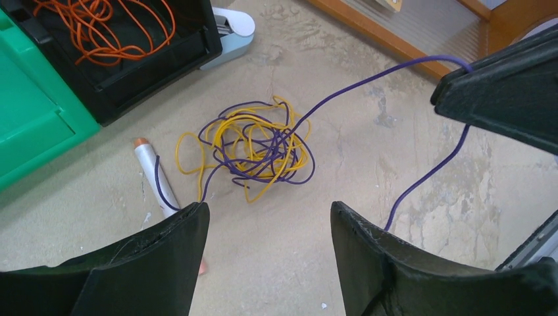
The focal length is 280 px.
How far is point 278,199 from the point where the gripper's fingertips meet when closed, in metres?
0.133

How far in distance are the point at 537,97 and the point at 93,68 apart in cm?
26.8

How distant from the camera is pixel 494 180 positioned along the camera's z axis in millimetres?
425

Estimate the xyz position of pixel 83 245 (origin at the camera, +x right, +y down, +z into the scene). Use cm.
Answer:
(-15.1, 6.4, 21.1)

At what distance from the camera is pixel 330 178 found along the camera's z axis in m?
0.310

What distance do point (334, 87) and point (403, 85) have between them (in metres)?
0.116

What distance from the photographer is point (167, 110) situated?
25.6cm

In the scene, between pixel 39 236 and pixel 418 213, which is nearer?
pixel 39 236

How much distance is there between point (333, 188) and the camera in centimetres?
30.8

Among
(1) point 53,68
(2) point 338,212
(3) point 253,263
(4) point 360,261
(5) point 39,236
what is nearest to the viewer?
(4) point 360,261

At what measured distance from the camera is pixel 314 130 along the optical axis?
314mm

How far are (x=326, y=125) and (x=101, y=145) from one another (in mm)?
220

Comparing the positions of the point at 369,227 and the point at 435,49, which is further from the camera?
the point at 435,49

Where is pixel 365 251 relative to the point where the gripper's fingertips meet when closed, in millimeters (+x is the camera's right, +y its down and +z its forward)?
(34, 4, -59)

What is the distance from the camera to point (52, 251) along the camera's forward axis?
0.203 m

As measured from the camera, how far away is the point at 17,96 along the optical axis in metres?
0.211

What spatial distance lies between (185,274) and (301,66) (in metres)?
0.269

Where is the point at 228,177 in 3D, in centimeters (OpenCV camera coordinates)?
(-5.2, 1.6, 26.5)

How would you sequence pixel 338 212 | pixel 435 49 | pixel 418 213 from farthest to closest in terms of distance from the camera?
pixel 435 49 > pixel 418 213 > pixel 338 212

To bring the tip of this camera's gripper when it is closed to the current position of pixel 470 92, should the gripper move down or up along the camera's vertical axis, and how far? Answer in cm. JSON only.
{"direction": "up", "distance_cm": 5.0}

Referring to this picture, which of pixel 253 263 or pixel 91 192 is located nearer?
pixel 91 192

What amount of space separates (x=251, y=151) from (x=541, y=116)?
0.214 metres

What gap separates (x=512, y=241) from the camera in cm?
41.3

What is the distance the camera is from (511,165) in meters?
0.451

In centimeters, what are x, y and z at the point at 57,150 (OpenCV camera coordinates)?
(-15.4, -0.7, 19.1)

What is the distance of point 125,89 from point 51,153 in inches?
2.55

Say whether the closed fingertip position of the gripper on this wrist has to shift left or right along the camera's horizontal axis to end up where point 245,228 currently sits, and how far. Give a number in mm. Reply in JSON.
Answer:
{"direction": "left", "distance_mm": 28}
